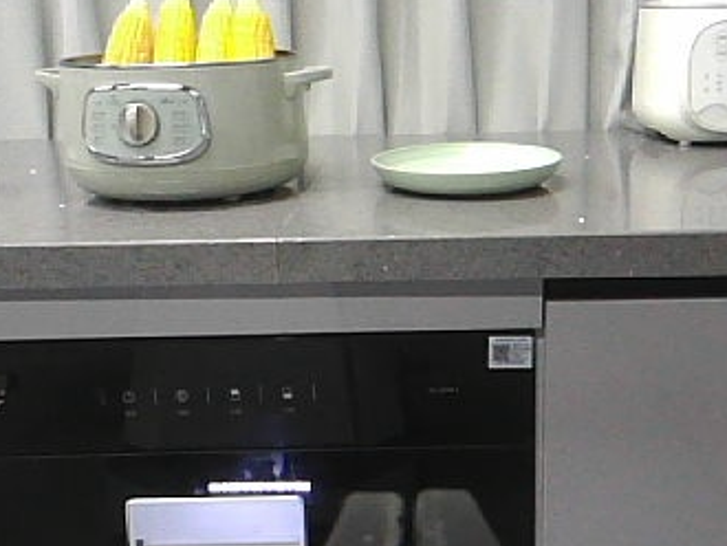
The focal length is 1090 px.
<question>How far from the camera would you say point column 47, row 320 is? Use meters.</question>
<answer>0.960</answer>
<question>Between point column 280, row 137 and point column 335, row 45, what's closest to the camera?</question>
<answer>point column 280, row 137</answer>
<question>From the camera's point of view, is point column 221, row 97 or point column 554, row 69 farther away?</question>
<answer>point column 554, row 69</answer>
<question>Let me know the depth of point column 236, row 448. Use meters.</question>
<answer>0.988</answer>
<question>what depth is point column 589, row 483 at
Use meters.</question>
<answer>0.974</answer>
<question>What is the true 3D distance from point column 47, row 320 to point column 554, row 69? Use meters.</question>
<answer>0.814</answer>
